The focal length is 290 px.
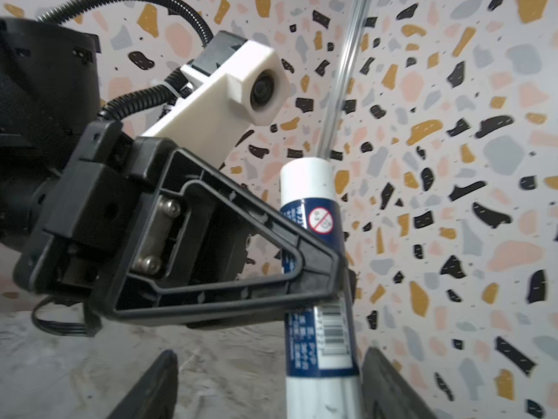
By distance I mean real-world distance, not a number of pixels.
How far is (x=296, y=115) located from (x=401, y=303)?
0.492 m

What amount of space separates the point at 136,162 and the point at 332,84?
0.766m

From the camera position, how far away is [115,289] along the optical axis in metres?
0.103

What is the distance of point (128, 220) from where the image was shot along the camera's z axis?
0.375ft

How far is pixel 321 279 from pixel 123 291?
69mm

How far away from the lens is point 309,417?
3.55 inches

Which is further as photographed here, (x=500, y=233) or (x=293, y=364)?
(x=500, y=233)

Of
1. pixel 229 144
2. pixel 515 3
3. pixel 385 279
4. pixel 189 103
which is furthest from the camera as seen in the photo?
pixel 385 279

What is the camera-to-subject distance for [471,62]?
53.0 centimetres

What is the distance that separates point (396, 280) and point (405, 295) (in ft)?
0.106

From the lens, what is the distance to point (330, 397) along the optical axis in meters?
0.090

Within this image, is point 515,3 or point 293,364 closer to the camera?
point 293,364

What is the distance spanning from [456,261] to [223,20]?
2.153 ft

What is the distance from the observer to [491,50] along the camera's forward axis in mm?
505

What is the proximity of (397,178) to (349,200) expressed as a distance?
14.4 cm

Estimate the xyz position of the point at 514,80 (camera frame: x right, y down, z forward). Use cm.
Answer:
(38.1, -19.7, 47.6)

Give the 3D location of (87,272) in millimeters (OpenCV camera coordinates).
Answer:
(-74, 22, 111)

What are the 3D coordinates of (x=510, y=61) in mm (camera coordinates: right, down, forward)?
(379, -228, 481)

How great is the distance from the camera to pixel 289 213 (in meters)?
0.115

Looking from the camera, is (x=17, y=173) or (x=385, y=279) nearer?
(x=17, y=173)

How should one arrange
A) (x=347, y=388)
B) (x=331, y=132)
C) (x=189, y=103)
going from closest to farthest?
(x=347, y=388) → (x=189, y=103) → (x=331, y=132)

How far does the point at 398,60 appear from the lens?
655mm

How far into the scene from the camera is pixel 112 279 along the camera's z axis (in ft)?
0.346
